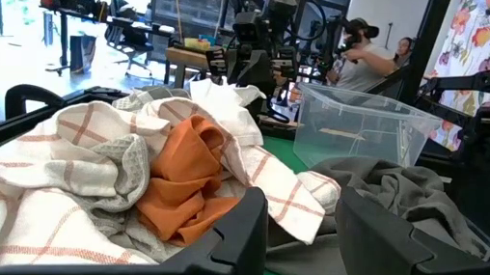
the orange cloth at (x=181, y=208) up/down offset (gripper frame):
4.7 inches down
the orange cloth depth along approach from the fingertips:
7.7 inches
